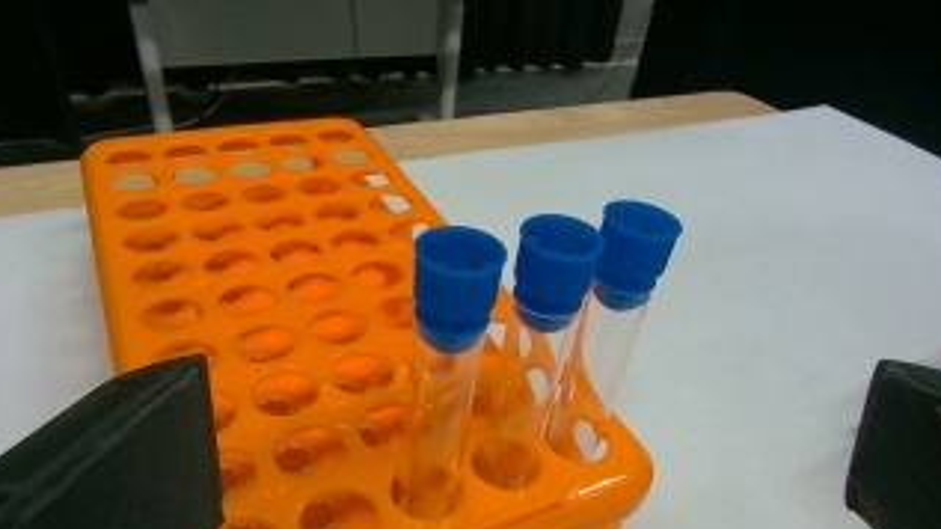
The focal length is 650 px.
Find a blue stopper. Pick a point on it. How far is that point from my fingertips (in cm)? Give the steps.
Where the fingertips would meet: pixel (527, 400), depth ≈ 11.4 cm
Blue stopper: pixel (639, 230), depth ≈ 13.1 cm
Forward = object depth - fingertip depth = 13.1 - 11.4 = 1.7 cm
Right of the fingertips ≈ 2.4 cm
Down from the fingertips ≈ -3.3 cm
Total distance = sqrt(forward^2 + right^2 + down^2) = sqrt(1.7^2 + 2.4^2 + (-3.3)^2) = 4.4 cm
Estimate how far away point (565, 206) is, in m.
0.379
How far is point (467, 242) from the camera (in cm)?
11.8
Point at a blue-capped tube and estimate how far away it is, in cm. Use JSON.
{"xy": [461, 254], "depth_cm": 11.8}
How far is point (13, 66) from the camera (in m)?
1.342
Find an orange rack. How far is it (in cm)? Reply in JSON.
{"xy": [259, 221], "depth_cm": 24.5}
